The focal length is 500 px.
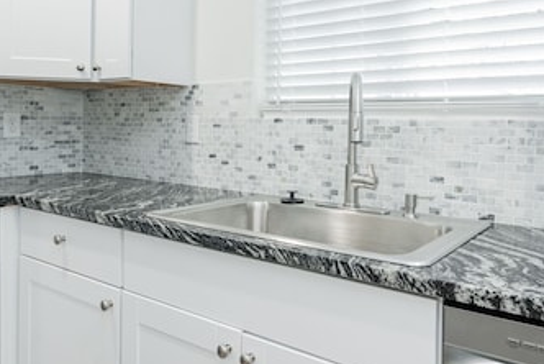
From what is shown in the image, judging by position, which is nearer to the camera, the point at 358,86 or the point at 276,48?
the point at 358,86

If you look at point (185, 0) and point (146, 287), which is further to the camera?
point (185, 0)

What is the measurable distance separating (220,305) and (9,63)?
1.46 meters

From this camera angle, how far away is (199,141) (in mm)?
2185

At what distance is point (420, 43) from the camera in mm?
1574

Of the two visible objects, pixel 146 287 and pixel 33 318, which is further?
pixel 33 318

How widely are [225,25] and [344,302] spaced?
54.9 inches

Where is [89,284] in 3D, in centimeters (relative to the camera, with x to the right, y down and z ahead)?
(-58, 32, 166)

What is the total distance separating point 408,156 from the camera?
158 centimetres

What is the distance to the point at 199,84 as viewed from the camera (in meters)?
2.18

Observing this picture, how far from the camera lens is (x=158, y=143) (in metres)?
2.35

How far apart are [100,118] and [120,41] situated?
772 millimetres

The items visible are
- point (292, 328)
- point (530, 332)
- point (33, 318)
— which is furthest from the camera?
point (33, 318)

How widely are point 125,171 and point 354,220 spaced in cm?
139

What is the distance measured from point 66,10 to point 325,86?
3.72 ft

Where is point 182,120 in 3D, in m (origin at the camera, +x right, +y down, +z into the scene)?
(-0.40, -0.28, 2.24)

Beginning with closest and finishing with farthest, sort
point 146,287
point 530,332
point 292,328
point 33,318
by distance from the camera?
1. point 530,332
2. point 292,328
3. point 146,287
4. point 33,318

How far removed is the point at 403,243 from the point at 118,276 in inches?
33.9

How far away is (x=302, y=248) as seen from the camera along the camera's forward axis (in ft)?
3.64

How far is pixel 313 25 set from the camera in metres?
1.83

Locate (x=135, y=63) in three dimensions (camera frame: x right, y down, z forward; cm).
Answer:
(-54, -47, 196)

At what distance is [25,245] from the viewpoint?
6.26ft

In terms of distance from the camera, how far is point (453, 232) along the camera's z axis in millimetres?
1281
